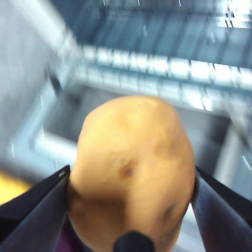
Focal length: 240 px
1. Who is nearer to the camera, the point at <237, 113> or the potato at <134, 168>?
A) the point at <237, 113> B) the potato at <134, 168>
B
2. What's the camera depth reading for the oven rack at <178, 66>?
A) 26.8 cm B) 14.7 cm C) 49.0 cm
A
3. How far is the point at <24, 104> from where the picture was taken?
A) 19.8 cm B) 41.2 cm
B
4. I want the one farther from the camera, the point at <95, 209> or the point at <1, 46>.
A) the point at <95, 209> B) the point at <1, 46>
B
